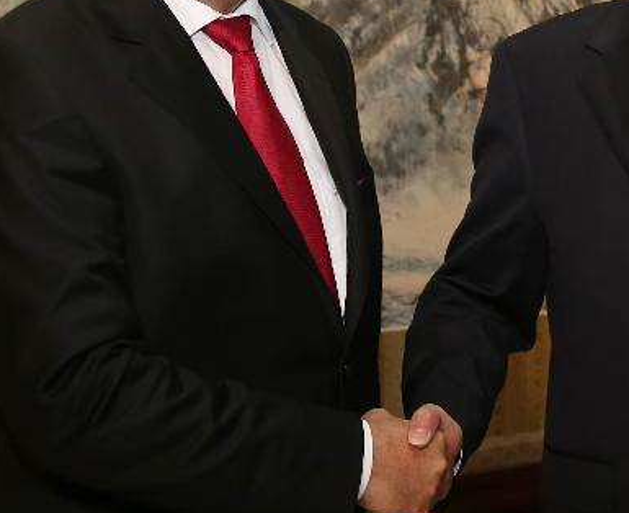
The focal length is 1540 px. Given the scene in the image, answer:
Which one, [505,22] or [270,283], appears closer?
[270,283]

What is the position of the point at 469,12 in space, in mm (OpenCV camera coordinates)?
(392, -618, 3862)

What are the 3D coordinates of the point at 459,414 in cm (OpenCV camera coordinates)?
(17, 19, 185)

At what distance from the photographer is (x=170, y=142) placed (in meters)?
1.61

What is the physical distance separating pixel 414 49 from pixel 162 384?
239cm

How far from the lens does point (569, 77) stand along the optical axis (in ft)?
6.00

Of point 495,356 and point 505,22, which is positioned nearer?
point 495,356

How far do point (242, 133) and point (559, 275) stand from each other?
43 cm

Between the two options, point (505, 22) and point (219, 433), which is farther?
point (505, 22)

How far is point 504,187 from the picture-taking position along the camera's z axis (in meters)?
1.85

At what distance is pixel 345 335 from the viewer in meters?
1.72

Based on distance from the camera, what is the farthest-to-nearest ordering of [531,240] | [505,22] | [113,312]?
[505,22], [531,240], [113,312]

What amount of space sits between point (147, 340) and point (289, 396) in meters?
0.17

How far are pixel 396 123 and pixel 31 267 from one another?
2332 mm

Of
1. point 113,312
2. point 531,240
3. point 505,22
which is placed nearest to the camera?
point 113,312

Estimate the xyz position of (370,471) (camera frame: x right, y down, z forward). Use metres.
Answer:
(0.06, 0.23, 1.64)

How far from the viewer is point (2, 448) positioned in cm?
170

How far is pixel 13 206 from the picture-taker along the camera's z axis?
1562mm

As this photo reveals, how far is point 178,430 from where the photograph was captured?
1.54 m

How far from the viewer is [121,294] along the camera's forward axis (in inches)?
61.8

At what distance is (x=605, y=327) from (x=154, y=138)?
0.56m

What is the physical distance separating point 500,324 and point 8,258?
2.16ft

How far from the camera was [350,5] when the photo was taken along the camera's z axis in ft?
12.2
